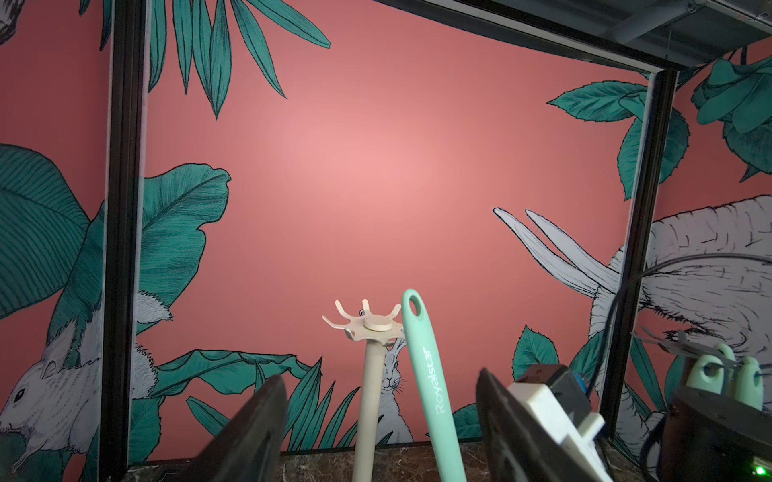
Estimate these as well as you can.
**After going 80 millimetres forward, am I still short of the green handle @ <419, 333>? Answer yes or no.**
no

**which way to nudge the arm for the green handle @ <419, 333>, left or right**
right

